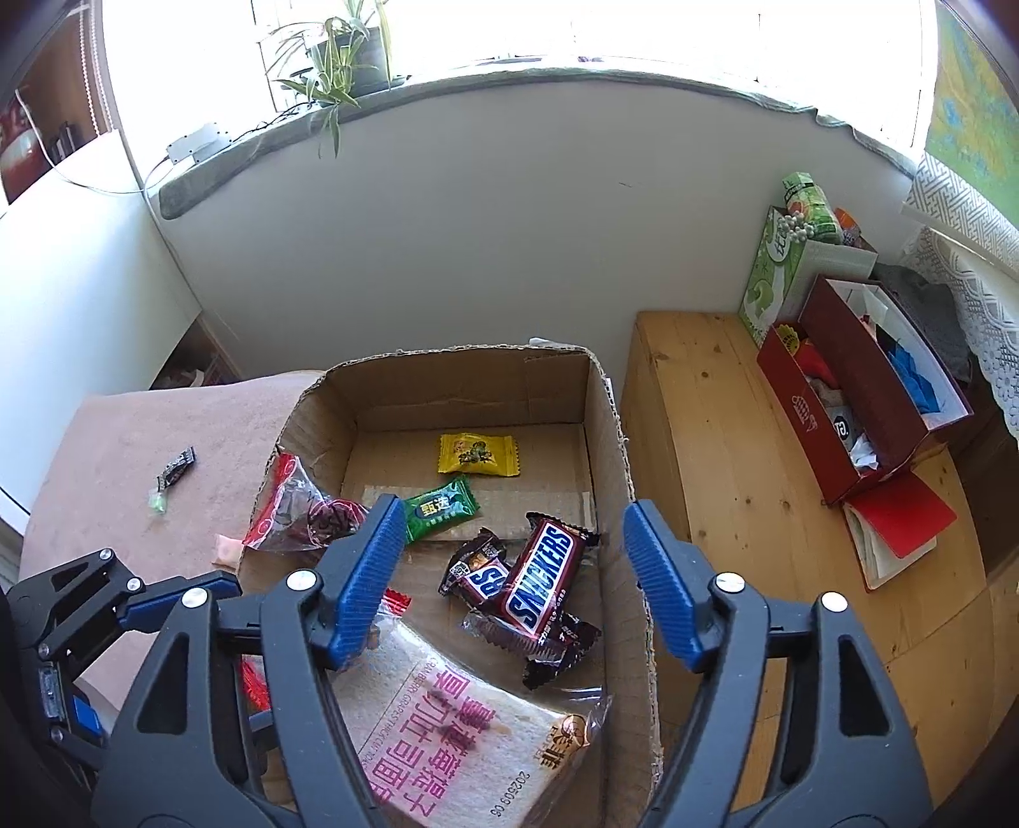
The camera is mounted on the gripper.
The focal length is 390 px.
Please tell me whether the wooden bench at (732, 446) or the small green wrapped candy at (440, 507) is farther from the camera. wooden bench
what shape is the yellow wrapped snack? roughly rectangular
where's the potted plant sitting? the potted plant is on the windowsill.
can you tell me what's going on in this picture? a gripper with blue finger pads is held over an open cardboard box of wrapped snacks, with a sunny window, a potted plant and a wooden surface around it.
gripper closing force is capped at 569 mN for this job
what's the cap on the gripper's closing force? the closing force is capped at 569 mN.
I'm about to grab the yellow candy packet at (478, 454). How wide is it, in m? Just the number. 0.024
